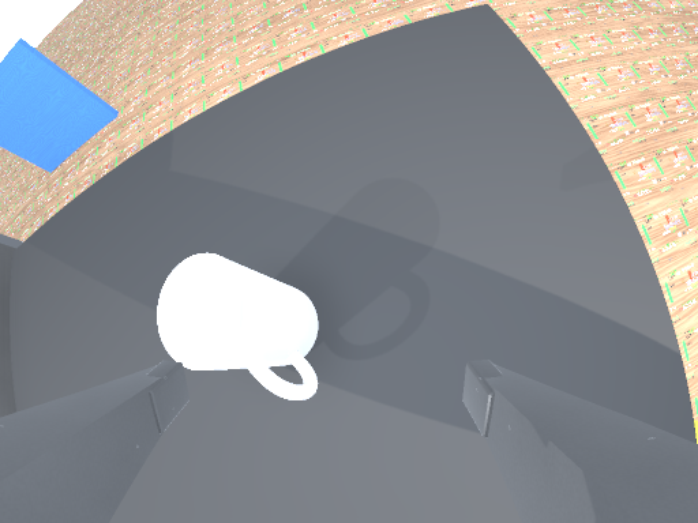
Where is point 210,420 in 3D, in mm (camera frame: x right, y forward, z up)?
(-128, 291, -146)

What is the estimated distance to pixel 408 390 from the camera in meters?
0.256

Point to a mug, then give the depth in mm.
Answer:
(216,318), 256 mm

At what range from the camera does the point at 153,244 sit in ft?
1.169

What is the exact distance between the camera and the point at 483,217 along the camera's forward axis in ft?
0.892

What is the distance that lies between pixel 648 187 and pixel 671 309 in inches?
14.38

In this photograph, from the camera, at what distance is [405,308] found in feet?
0.891

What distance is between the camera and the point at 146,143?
1349mm

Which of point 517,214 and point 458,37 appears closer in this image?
point 517,214

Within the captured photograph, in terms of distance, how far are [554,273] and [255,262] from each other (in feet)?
0.830

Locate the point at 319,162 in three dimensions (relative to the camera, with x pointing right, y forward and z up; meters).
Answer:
(-0.027, 0.322, 0.092)

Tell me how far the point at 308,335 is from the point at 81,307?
0.335m

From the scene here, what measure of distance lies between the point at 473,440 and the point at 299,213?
0.783ft

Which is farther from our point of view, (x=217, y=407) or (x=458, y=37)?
(x=458, y=37)

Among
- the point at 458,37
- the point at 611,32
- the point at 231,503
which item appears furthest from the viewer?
the point at 611,32

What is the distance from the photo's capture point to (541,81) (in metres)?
0.285

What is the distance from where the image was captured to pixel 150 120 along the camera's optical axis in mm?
1386

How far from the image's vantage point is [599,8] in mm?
952
